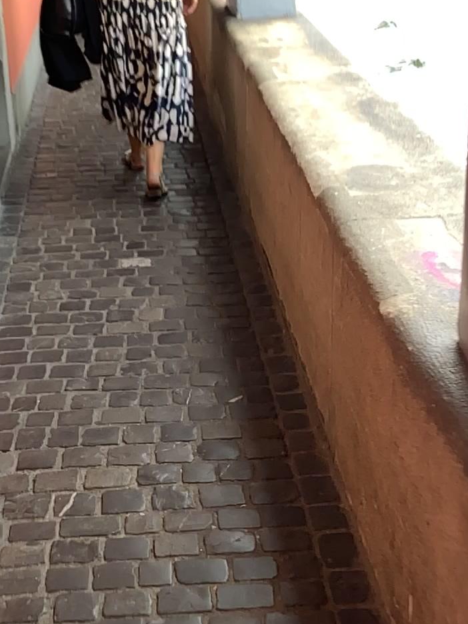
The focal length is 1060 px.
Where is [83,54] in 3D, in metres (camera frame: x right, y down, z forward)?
(-0.66, -1.13, 4.55)

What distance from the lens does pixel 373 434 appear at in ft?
6.86

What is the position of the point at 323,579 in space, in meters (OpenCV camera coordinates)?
(0.18, 0.54, 2.19)

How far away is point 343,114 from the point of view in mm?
3290

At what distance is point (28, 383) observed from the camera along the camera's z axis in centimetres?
301

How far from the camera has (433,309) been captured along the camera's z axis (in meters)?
1.96

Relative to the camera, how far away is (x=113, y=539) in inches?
91.5

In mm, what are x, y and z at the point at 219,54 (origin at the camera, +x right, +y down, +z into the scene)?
(-69, -1174, 4763)

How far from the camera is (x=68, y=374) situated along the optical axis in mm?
3060

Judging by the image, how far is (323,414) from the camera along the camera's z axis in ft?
8.77

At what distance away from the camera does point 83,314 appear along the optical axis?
3.45m

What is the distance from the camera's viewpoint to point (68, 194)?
465 centimetres
